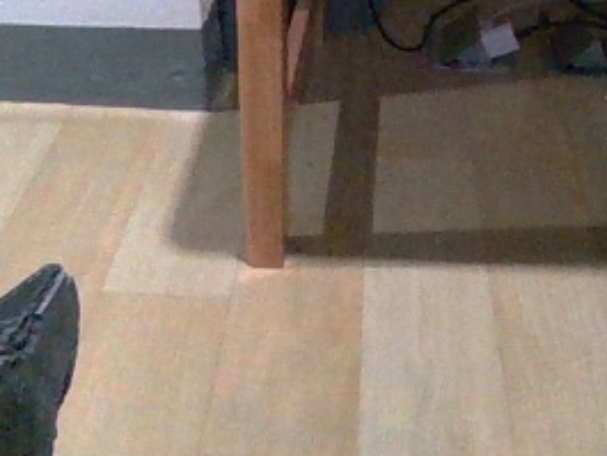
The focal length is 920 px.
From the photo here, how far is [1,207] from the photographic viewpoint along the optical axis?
0.978 meters

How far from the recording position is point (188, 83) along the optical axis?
116.8cm

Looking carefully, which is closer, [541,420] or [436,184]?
[541,420]

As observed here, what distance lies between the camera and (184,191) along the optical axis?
99.3 cm

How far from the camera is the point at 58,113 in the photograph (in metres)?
1.128

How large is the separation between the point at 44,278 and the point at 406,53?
116.9 cm

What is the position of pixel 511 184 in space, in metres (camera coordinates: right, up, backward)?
(0.229, 0.048, -0.996)

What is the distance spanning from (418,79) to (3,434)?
1.124 m

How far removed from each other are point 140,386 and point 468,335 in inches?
11.22

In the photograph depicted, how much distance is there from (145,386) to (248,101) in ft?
0.829

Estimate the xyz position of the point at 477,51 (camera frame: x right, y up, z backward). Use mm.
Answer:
(240, 242, -1232)

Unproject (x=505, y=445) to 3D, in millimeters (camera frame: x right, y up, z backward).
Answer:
(157, -168, -727)

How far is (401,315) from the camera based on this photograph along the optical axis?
842mm

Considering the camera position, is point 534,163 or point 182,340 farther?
point 534,163

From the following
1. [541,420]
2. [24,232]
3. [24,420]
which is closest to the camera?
[24,420]

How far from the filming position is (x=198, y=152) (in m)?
1.054

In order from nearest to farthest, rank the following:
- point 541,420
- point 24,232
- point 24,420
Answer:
point 24,420
point 541,420
point 24,232

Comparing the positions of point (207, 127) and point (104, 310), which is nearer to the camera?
point (104, 310)

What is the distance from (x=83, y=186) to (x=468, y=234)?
0.414 metres

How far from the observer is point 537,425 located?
2.429ft

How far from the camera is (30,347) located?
0.296 ft

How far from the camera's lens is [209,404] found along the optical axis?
76.5 cm

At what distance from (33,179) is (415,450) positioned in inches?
20.75
